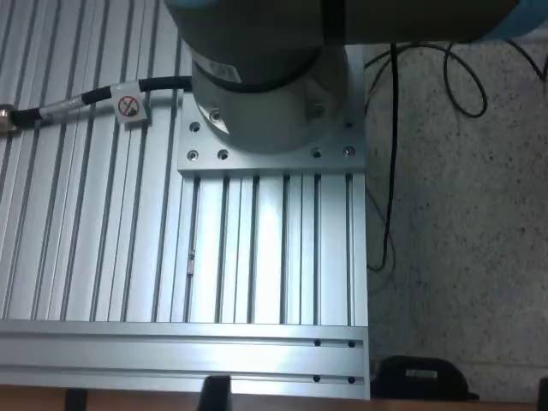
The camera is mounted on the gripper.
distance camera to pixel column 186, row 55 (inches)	22.2
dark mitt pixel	Dark mitt not found
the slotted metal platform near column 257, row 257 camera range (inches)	19.3
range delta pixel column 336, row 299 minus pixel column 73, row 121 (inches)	-3.6
